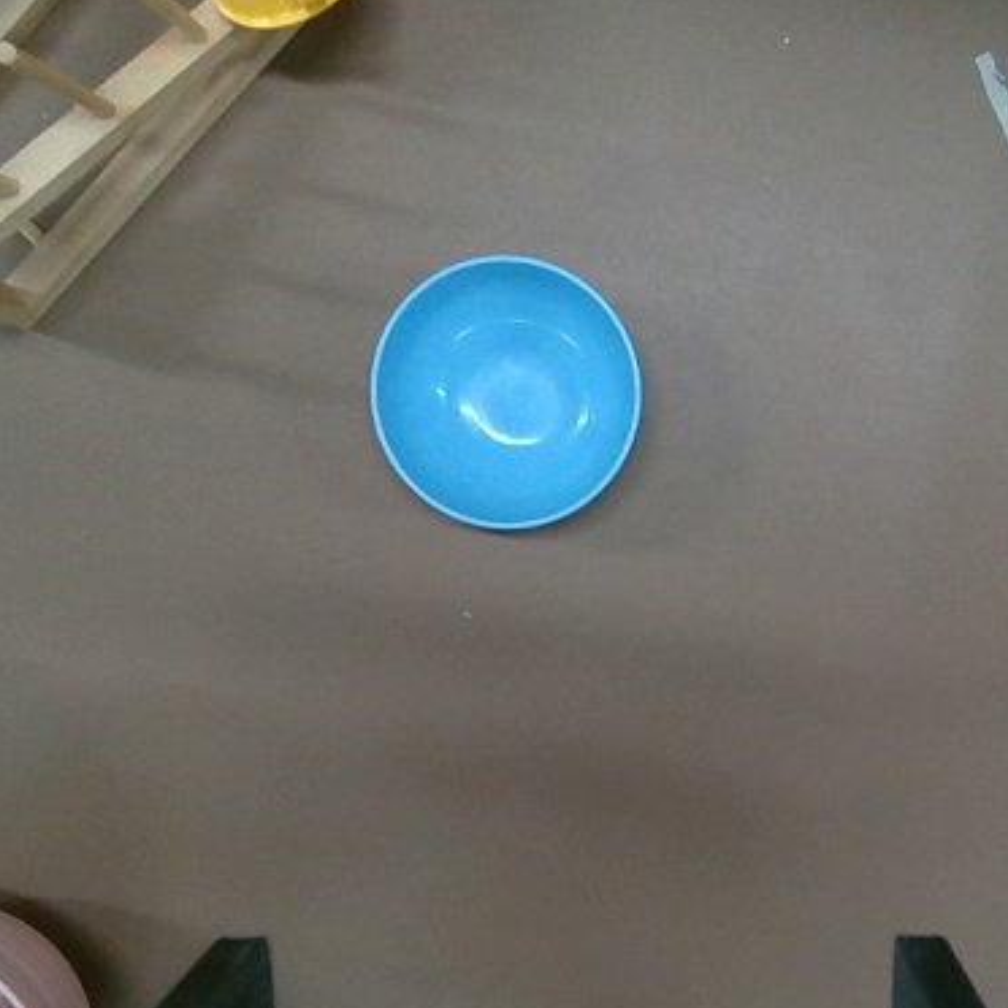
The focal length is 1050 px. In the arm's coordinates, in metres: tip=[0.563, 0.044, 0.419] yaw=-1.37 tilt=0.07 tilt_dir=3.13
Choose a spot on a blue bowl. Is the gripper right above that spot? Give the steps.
Blue bowl: pixel (510, 394)
Where the gripper would land: (647, 552)
Offset right in the picture ≈ -0.070 m
Offset up in the picture ≈ 0.088 m
Picture right, in the arm's axes = (cos(yaw), sin(yaw)) = (cos(-1.37), sin(-1.37)) = (0.199, -0.980)
Picture up, in the arm's axes = (-sin(yaw), cos(yaw)) = (0.980, 0.199)
Move = offset right × picture right + offset up × picture up = -0.070 × (0.199, -0.980) + 0.088 × (0.980, 0.199) = (0.072, 0.086) m
Target = tip + move = (0.563, 0.044) + (0.072, 0.086) = (0.635, 0.130) m
Distance to move = √(0.072² + 0.086²) = 0.112 m
Lined up (within 0.02 m)? 0.112 ≥ 0.02, so no
